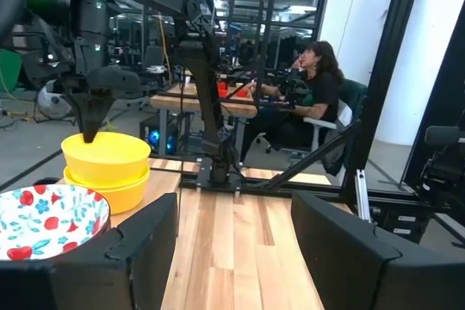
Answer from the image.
> gripper has to go left to reach the patterned bowl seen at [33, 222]?
Yes
> Estimate how much forward motion is left before the fingertips draw level with the patterned bowl. Measure in cm.
14 centimeters
> In the wrist camera, up or down from the end effector centerline, how far is the patterned bowl, in cm?
10 centimeters down
